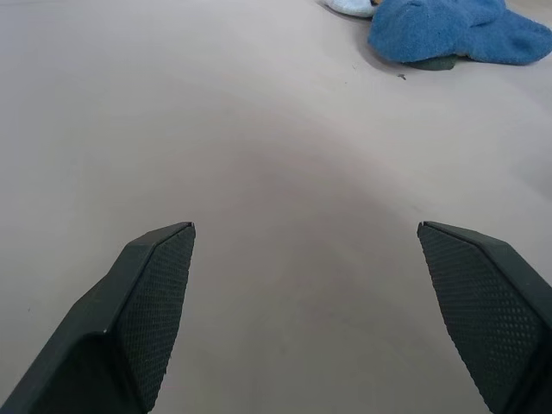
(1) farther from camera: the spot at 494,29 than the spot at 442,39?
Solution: Yes.
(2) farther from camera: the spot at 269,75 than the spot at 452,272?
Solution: Yes.
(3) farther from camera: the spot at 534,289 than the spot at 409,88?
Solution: No.
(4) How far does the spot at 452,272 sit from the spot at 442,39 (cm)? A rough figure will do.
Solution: 24 centimetres.
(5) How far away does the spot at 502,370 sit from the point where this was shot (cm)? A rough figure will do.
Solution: 6 centimetres.
